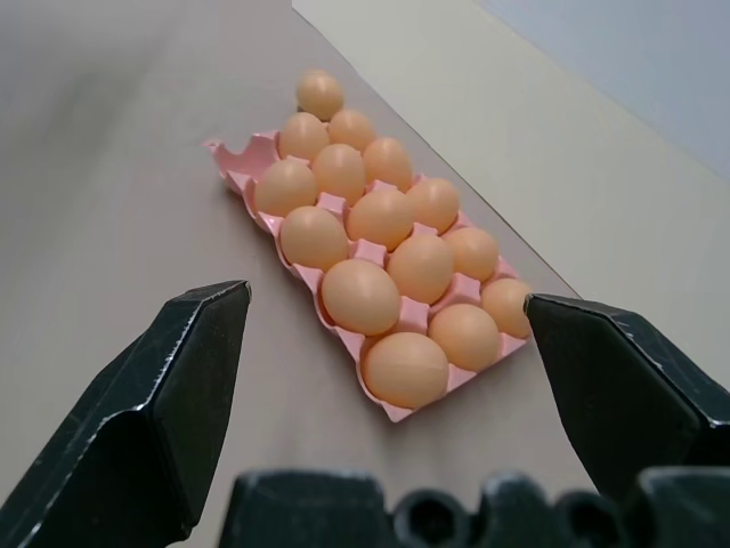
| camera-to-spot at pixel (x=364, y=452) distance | 23 cm |
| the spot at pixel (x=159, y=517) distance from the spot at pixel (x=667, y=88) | 73 cm |
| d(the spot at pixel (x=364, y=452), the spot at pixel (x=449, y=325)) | 8 cm |
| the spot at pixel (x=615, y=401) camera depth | 7 cm |
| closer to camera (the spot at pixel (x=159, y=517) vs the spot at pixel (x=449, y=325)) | The spot at pixel (x=159, y=517) |
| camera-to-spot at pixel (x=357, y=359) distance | 23 cm |
